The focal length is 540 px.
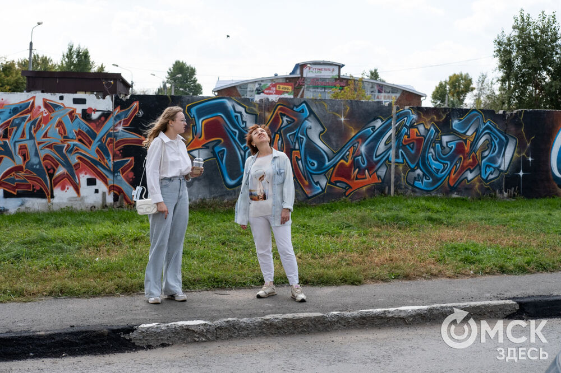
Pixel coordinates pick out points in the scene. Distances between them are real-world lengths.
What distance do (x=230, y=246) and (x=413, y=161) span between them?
5269 millimetres

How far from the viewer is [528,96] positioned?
86.6 ft

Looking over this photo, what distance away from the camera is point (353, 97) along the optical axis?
35.9m

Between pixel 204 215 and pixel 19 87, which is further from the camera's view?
pixel 19 87

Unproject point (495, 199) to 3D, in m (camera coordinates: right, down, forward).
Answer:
(4.64, 0.27, 11.71)

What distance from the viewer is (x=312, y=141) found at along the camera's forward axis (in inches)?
420

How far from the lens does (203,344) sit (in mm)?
4539

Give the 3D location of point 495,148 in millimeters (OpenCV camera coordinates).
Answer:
(4635, -830, 11734)

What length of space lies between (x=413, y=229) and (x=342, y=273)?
2948mm

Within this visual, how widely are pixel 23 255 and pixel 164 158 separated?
2.72 m

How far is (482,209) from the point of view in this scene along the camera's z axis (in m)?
10.6

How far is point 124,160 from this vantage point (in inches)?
391

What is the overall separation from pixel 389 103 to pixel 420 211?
312cm

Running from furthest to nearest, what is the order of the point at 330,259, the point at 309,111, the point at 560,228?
the point at 309,111 > the point at 560,228 > the point at 330,259

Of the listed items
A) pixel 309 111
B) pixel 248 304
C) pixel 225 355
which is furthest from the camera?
pixel 309 111

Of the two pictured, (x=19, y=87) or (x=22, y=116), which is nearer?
(x=22, y=116)

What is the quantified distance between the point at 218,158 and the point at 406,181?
154 inches

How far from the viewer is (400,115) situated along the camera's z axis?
11125 millimetres

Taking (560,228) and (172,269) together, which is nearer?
(172,269)

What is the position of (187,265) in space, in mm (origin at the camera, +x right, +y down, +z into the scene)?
(-1091, 933, 6383)

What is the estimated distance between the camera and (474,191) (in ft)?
38.1

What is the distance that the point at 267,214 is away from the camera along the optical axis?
545cm

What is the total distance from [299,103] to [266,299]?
5.91 m
